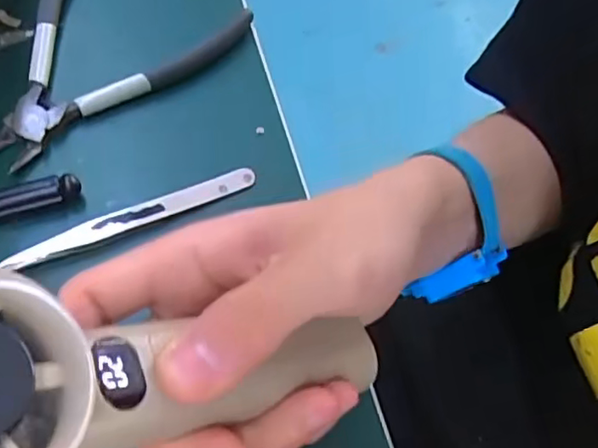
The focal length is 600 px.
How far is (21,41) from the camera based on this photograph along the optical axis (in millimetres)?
304

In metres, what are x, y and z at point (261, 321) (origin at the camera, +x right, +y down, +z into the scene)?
(-0.011, 0.027, 0.161)

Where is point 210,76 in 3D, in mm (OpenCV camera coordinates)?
(-50, -80, 323)

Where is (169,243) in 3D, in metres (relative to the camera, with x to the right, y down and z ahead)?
(-0.042, 0.006, 0.183)

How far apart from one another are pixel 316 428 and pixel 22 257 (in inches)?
5.84

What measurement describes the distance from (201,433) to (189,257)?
0.170ft

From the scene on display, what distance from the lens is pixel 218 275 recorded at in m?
0.183

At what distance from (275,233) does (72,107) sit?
0.498 feet

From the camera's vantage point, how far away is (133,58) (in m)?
0.746

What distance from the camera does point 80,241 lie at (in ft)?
0.835

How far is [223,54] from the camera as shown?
1.050ft

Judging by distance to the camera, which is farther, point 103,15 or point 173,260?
point 103,15

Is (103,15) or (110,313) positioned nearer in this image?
(110,313)

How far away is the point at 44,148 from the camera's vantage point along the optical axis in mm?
276

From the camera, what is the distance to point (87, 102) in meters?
0.281

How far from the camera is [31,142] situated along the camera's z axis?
274 mm

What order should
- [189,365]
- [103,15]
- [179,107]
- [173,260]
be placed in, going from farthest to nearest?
[103,15], [179,107], [173,260], [189,365]

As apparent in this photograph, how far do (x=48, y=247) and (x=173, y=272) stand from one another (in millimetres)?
98

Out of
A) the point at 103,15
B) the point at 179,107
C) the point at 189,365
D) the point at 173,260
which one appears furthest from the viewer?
the point at 103,15

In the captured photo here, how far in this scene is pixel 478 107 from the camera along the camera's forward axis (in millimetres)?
2277

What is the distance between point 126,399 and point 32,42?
0.235 meters

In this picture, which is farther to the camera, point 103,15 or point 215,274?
point 103,15
